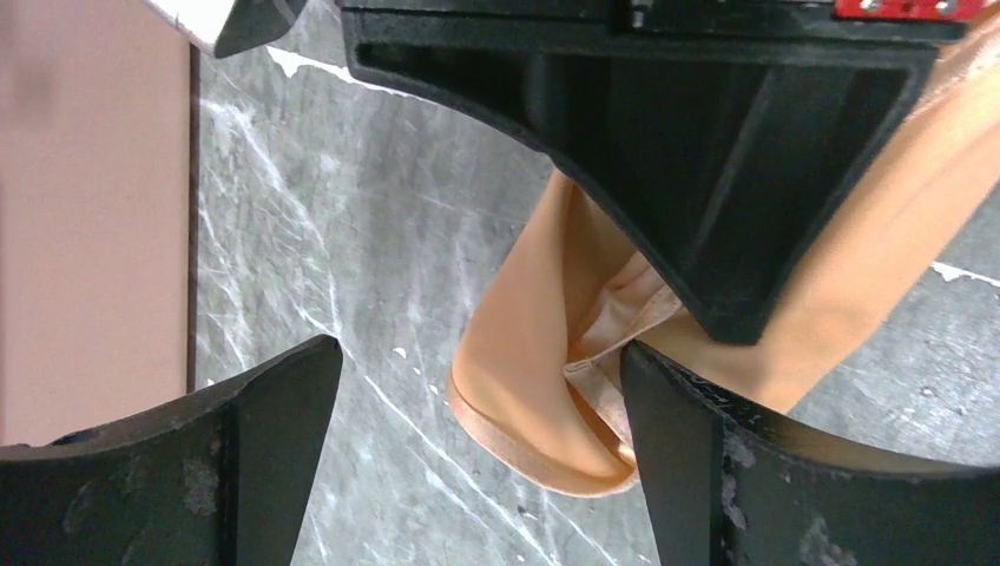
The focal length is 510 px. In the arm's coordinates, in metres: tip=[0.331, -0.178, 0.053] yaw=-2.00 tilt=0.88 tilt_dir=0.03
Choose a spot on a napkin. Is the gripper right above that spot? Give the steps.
Napkin: pixel (520, 342)
Where the gripper would land: (502, 336)
Error right in the image ≈ 0.006 m
Error up in the image ≈ -0.002 m
Image right, in the arm's axes = (cos(yaw), sin(yaw)) = (cos(-2.00), sin(-2.00)) = (-0.416, -0.909)
Image up, in the arm's axes = (-sin(yaw), cos(yaw)) = (0.909, -0.416)
Move = error right · image right + error up · image up = 0.006 · (-0.416, -0.909) + (-0.002) · (0.909, -0.416) = (-0.004, -0.005) m
New position = tip + move = (0.331, -0.178) + (-0.004, -0.005) = (0.327, -0.183) m
Length of the move = √((-0.004)² + (-0.005)²) = 0.006 m
Lined up (within 0.02 m)? 0.006 < 0.02, so yes
